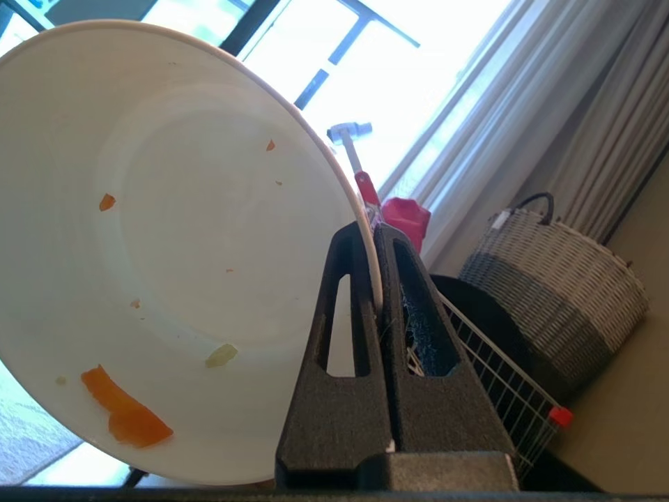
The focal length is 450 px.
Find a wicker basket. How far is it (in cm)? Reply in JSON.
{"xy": [566, 288], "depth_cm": 92.3}
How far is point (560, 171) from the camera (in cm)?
129.8
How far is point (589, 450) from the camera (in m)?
0.912
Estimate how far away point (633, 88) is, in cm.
126.3
